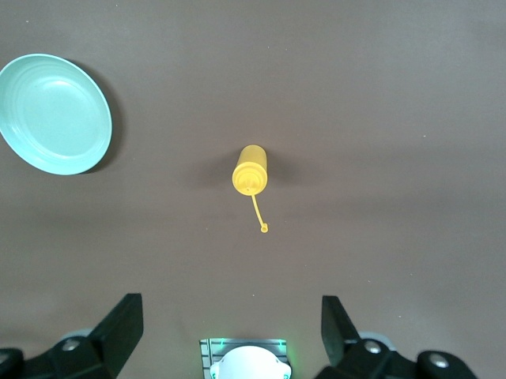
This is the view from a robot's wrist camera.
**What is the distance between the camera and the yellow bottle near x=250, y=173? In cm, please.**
About 40.6 cm.

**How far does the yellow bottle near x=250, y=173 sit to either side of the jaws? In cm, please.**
Right 0.7 cm.

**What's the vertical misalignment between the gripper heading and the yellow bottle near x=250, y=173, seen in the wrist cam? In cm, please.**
Up 5.4 cm.

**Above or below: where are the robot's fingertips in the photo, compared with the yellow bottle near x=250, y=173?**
Below.

